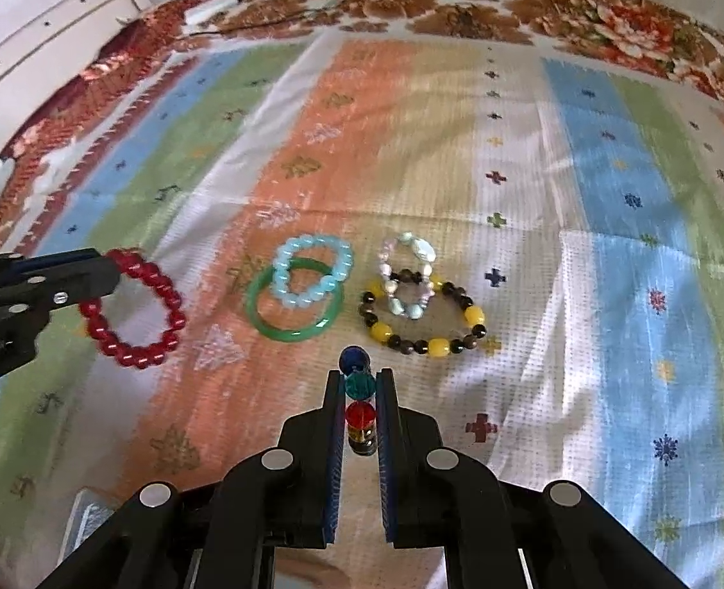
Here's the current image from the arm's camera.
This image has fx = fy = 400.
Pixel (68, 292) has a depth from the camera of 13.0 cm.
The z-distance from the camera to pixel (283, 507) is 6.8 cm.
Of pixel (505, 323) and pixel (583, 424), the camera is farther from pixel (505, 323).
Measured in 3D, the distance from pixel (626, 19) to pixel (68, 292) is 94.3 cm.
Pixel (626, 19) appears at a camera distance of 51.5 cm.
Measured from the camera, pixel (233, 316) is 28.9 cm away.
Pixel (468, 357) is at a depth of 25.0 cm.
